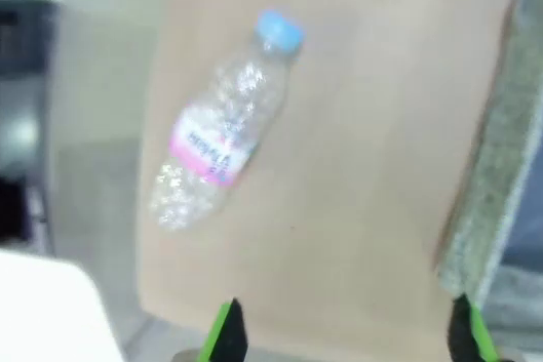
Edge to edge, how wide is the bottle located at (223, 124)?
Approximately 0.057 meters.
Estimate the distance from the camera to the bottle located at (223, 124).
I'd estimate 0.235 meters.
